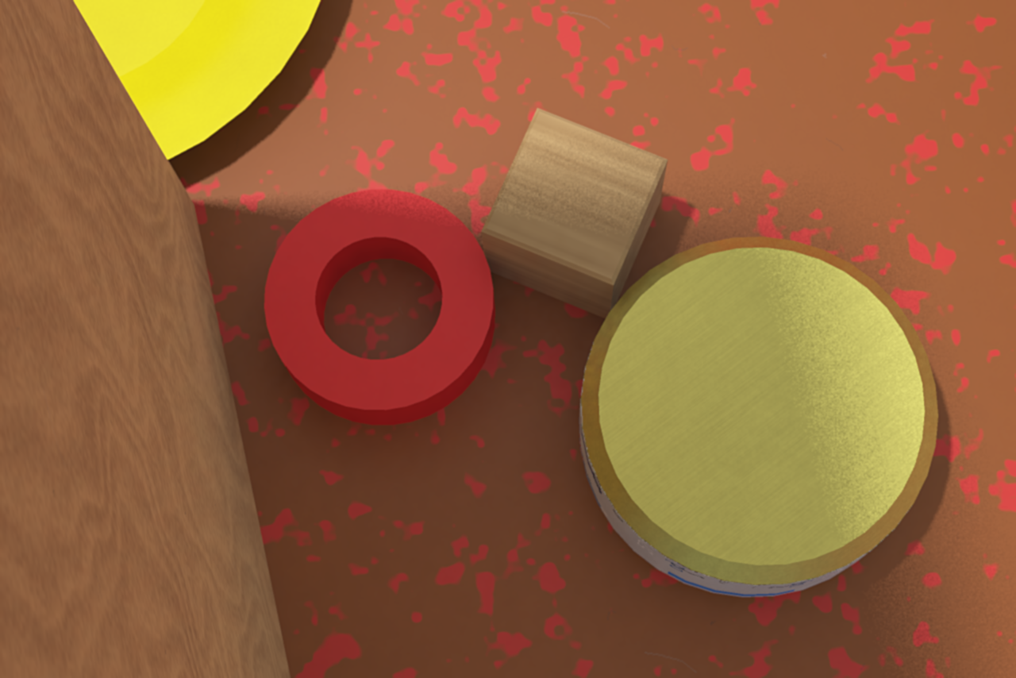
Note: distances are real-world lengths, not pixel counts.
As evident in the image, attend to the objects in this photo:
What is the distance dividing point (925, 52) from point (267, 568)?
22.1cm

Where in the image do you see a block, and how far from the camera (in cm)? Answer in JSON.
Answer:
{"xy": [573, 213], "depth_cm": 44.4}

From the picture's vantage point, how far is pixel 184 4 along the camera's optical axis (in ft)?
1.617

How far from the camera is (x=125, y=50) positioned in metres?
0.490

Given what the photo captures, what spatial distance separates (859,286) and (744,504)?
0.197 feet

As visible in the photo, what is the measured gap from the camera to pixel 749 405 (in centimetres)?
43.1

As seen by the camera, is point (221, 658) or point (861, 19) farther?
point (861, 19)

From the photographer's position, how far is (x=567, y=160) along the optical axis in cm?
44.7

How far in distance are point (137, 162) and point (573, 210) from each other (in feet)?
0.354

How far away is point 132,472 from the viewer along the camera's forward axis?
30.5cm

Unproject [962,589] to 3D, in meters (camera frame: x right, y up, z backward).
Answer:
(0.113, -0.062, -0.454)

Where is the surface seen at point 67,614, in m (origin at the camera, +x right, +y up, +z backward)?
(-0.057, -0.036, -0.236)

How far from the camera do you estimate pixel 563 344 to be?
47.2cm

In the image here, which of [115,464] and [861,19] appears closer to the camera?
[115,464]

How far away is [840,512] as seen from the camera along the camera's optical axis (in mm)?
424

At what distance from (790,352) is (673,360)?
0.028 meters

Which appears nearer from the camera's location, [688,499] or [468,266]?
[688,499]

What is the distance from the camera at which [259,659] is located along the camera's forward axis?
15.91 inches
